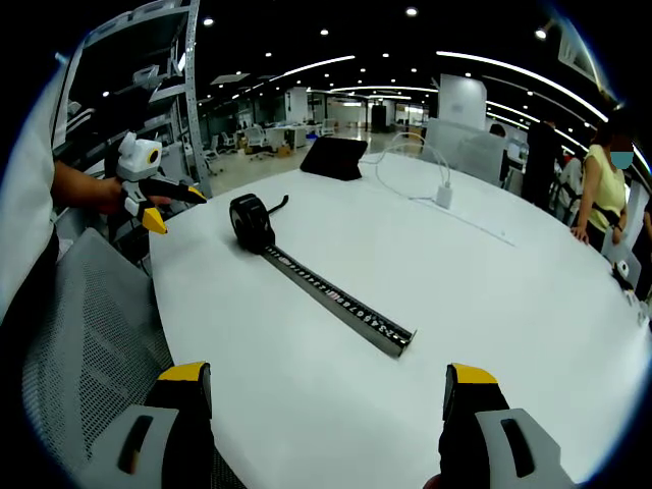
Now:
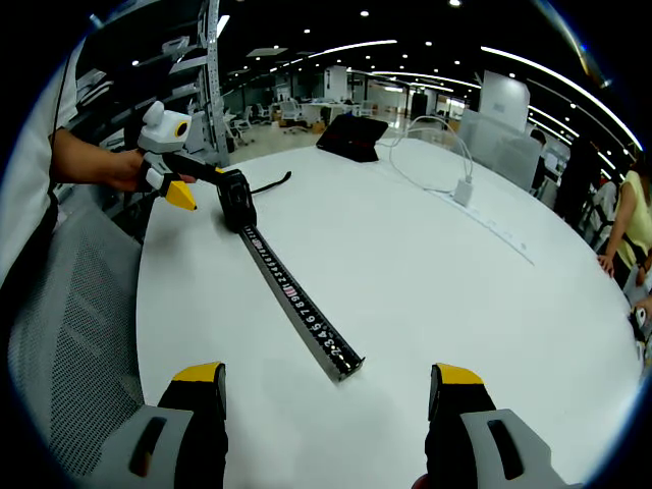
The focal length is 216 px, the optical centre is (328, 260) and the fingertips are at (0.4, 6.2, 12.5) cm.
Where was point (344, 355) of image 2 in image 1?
[398, 334]
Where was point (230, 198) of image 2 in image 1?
[251, 220]
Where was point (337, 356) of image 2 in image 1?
[392, 336]
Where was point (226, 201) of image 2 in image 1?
[247, 224]
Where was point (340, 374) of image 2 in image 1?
[400, 349]
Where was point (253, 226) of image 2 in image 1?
[273, 246]
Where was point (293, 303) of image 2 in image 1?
[341, 304]
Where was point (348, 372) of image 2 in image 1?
[405, 346]
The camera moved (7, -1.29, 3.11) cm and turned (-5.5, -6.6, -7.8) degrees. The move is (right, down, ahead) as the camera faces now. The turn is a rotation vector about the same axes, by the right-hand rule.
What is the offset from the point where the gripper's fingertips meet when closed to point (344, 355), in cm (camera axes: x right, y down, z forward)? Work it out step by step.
In image 1: (398, 334)
Lens distortion: small
With the camera's turn undone = (398, 334) rotated by (5.5, 6.6, 7.8) degrees = (414, 325)
Parallax in x = 414 − 344 = 70 px
Pixels from centre = 414 − 328 = 86 px
Depth = (focal length × move right − pixels from centre × move ahead) / parallax = (216 × 7 − 86 × 3.11) / 70 = (1512 − 267.46) / 70 = 1244.54 / 70 = 17.8 cm
Right of the camera ≈ 1.4 cm
Down from the camera ≈ 8.4 cm
Offset = (right, down, depth) − fingertips = (1.4, 8.4, 17.8) − (0.4, 6.2, 12.5) = (1.0, 2.2, 5.3) cm
Between the fingers? no
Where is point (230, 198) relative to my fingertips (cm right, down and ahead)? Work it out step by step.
In image 1: (251, 220)
Lens distortion: too large to triangulate
Depth ≈ 27.6 cm
Right of the camera ≈ -13.8 cm
Down from the camera ≈ -8.8 cm
Offset = (right, down, depth) − fingertips = (-13.8, -8.8, 27.6) − (0.4, 6.2, 12.5) = (-14.2, -15.0, 15.1) cm
Between the fingers? no
